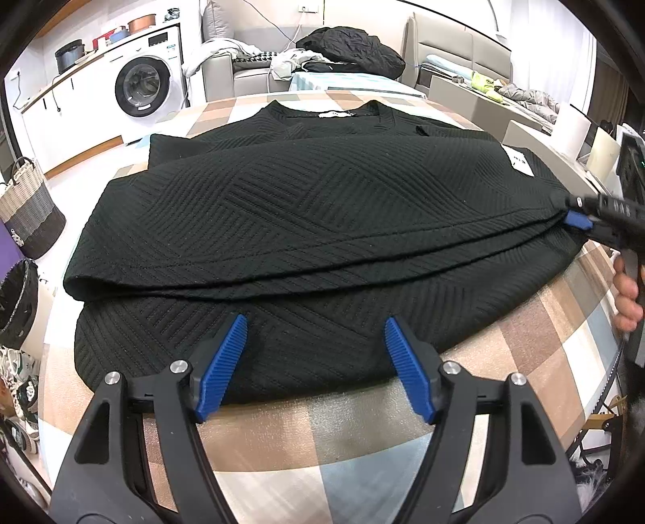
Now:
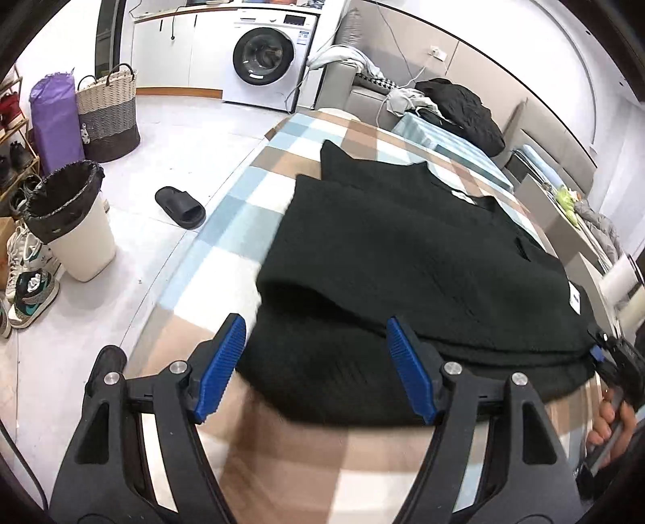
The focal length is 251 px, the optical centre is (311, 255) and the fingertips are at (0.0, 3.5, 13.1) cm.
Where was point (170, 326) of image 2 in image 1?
[48, 356]
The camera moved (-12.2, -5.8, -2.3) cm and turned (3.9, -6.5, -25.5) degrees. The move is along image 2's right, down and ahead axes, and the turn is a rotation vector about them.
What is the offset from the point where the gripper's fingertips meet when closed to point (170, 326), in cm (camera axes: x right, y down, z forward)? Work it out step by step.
Same point in image 1: (48, 356)
Lens distortion: too large to triangulate
Depth ~ 14.4 cm
Right of the camera ~ -9.5 cm
Down from the camera ~ 4.8 cm
From the fingertips = (right, down, depth) - fingertips = (-9.5, 4.8, 14.4) - (0.0, 3.5, 13.1) = (-9.5, 1.3, 1.3) cm
If I closed now, would that point be between the fingertips? no
